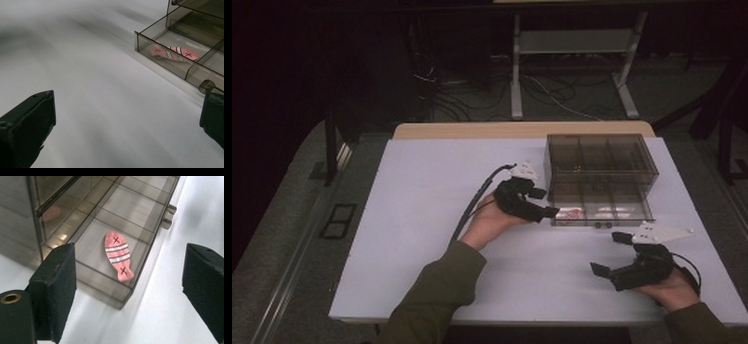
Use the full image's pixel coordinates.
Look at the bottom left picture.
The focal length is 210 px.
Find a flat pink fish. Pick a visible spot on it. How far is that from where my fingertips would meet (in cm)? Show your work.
Where the fingertips would meet: pixel (129, 259), depth ≈ 11.4 cm
Flat pink fish: pixel (120, 255), depth ≈ 19.8 cm
Forward = object depth − fingertip depth = 19.8 − 11.4 = 8.4 cm
Right of the fingertips ≈ -0.2 cm
Down from the fingertips ≈ 0.2 cm
Straight-line distance = √(forward² + right² + down²) = √(8.4² + (-0.2)² + 0.2²) = 8.4 cm
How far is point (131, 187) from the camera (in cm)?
27.1
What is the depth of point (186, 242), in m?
0.232
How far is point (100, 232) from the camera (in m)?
0.220
